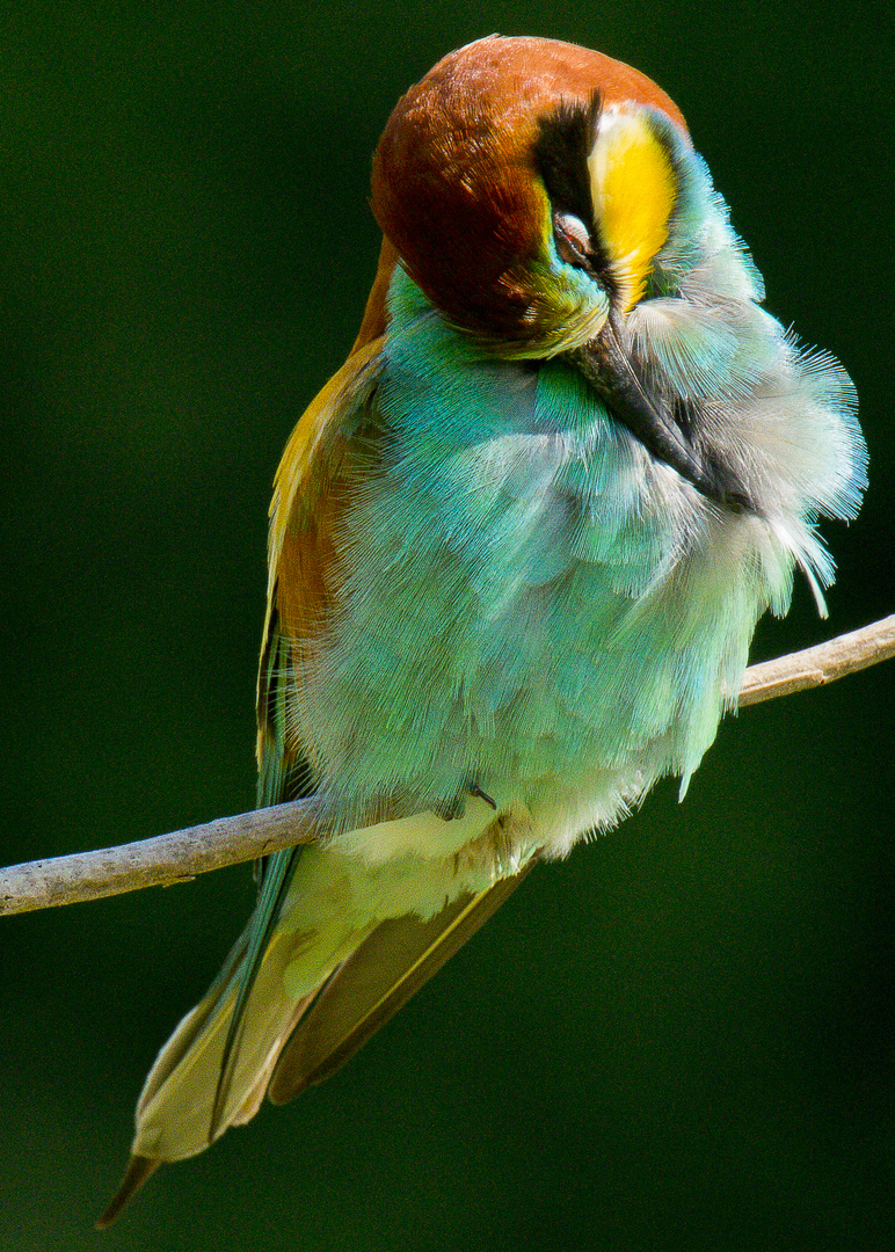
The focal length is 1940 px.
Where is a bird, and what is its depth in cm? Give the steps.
Pixel: (501, 552)
Edges: (107, 1218), (668, 96)
Size in pixels = sqrt((668 - 107)^2 + (1218 - 96)^2) = 1254 px
Physical size ≈ 17.5 cm
Depth = focal length * physical size / size in pixels = 1940 * 17.5 / 1254 = 27.1 cm
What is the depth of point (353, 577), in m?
0.274
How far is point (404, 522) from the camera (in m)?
0.268
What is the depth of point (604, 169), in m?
0.256
